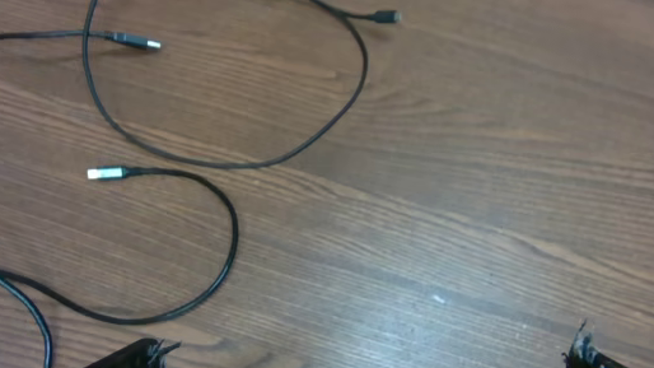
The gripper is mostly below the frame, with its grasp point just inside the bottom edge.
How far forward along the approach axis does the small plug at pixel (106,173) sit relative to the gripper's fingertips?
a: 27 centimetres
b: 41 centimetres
a: 27 centimetres
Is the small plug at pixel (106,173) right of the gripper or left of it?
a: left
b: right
a: left
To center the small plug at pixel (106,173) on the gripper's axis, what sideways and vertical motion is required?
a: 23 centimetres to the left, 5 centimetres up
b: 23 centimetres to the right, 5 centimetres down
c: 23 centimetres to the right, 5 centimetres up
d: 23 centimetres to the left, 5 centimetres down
d: 23 centimetres to the left, 5 centimetres down
